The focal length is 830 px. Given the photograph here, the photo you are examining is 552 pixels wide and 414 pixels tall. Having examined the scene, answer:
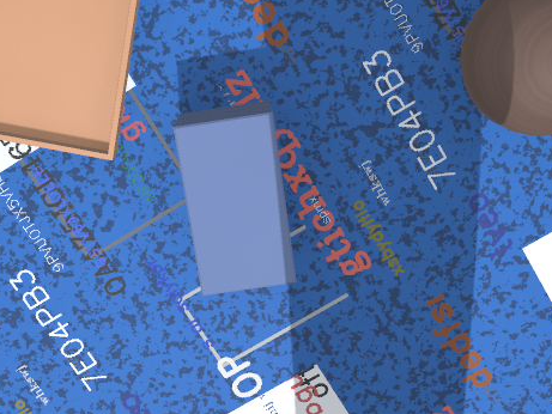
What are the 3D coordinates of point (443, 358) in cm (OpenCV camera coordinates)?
(8.4, 7.6, 41.9)

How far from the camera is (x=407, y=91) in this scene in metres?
0.386

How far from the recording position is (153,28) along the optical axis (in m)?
0.374

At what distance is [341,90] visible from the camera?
0.385m

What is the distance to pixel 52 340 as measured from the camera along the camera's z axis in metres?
0.409

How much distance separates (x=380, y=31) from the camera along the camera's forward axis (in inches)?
14.93

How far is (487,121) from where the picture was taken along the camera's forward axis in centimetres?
39.1

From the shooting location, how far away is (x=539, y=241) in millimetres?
406

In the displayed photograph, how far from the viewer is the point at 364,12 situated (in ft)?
1.237

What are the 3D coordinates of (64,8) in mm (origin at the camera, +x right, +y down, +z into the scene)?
(-94, -88, 368)

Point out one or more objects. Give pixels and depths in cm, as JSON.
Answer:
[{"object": "block", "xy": [235, 198], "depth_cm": 35.1}, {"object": "ball", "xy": [545, 53], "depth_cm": 32.0}]
